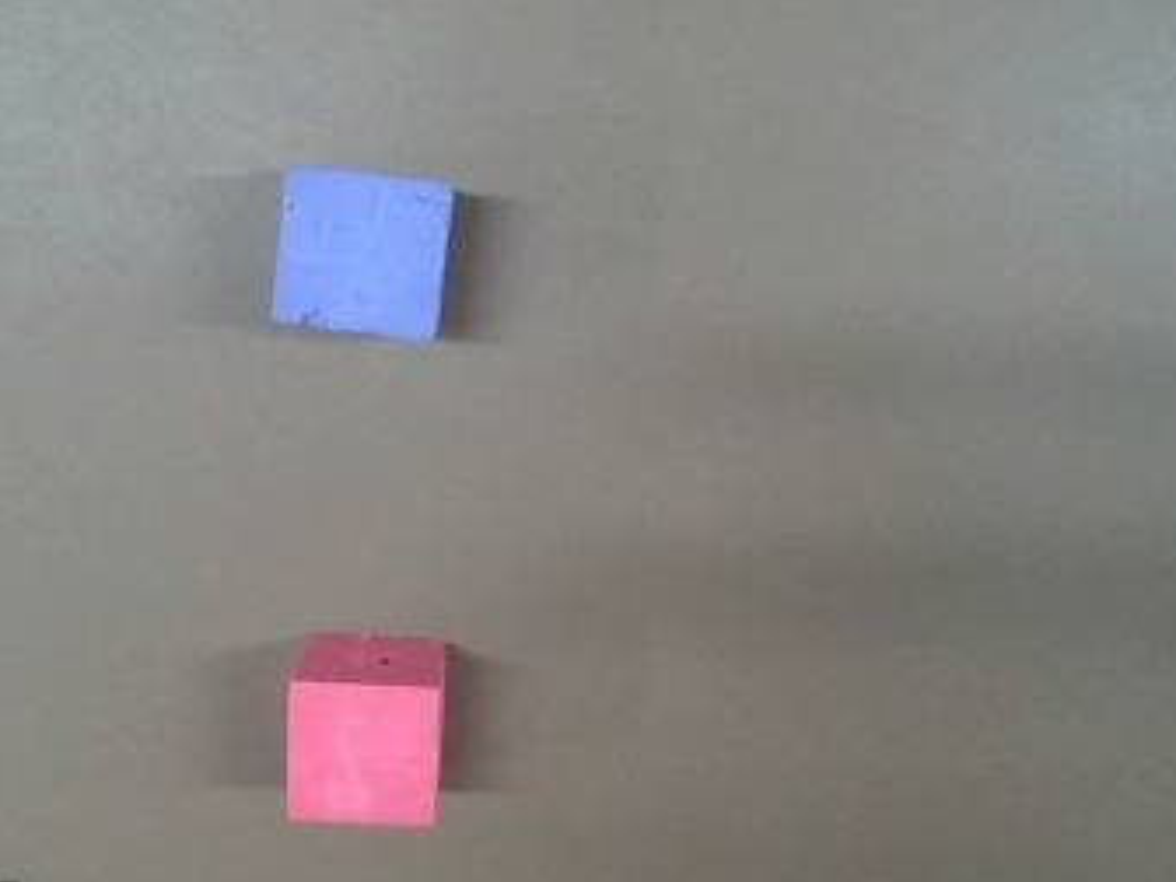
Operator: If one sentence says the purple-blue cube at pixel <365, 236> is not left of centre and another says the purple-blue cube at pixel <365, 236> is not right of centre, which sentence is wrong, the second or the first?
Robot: the first
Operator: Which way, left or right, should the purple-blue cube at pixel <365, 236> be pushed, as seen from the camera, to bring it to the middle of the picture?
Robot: right
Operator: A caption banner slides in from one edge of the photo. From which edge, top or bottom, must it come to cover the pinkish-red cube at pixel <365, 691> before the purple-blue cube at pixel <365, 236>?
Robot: bottom
